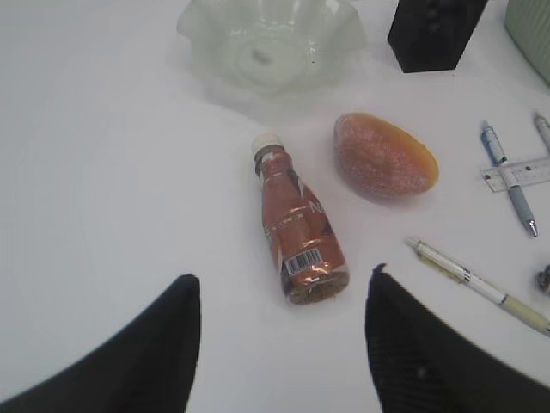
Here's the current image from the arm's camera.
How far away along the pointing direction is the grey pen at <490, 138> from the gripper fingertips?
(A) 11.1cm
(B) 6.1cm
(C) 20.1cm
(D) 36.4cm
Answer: D
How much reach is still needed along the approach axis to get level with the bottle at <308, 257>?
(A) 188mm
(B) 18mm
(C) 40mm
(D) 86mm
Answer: A
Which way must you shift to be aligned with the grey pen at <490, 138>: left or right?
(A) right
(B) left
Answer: A
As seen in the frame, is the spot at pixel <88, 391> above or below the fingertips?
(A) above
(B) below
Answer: B
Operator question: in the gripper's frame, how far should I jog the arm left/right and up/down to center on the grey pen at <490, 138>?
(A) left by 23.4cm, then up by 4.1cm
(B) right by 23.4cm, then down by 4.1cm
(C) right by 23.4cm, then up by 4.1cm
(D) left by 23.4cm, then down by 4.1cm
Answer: B
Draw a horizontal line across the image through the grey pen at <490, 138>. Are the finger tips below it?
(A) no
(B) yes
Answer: B
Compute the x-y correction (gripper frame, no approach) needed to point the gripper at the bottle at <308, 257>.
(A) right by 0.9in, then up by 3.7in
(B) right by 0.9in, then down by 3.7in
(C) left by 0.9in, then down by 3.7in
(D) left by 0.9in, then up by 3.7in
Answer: B
